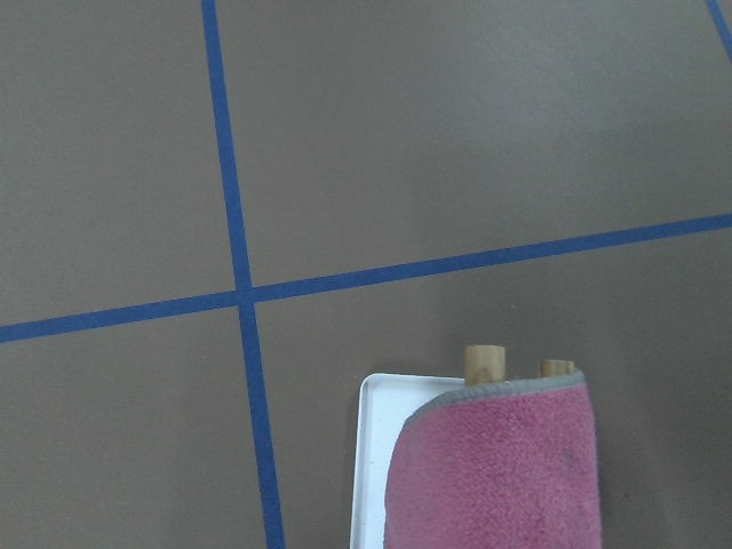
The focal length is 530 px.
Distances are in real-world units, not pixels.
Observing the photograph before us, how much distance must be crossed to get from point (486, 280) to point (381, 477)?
140 millimetres

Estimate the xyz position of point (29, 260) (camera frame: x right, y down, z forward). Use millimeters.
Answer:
(-207, -11, 326)

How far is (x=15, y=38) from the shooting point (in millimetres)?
368

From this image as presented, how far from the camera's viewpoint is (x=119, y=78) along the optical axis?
0.366m

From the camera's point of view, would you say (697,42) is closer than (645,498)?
No

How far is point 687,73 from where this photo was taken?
41.0 cm

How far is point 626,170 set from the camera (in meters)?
0.381

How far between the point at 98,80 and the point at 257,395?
9.53 inches

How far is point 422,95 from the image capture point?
15.09 inches

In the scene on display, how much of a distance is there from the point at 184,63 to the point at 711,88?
395 millimetres

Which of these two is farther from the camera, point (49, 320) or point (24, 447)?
point (49, 320)

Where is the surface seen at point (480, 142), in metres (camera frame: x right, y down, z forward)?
(0.081, -0.096, 0.377)

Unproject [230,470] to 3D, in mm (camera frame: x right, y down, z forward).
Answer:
(-78, 110, 303)

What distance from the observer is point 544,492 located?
0.182m

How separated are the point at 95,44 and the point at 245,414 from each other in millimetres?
278

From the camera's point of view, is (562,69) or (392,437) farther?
(562,69)

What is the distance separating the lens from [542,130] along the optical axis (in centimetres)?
38.4

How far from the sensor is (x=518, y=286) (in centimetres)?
35.0

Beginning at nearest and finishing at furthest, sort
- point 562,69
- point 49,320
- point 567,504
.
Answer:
1. point 567,504
2. point 49,320
3. point 562,69

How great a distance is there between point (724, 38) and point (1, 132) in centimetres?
54.1

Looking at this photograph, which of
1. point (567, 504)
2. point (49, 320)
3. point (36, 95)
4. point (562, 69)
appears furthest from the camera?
point (562, 69)

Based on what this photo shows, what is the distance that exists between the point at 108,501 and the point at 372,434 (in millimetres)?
151

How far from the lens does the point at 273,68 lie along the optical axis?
1.243 feet
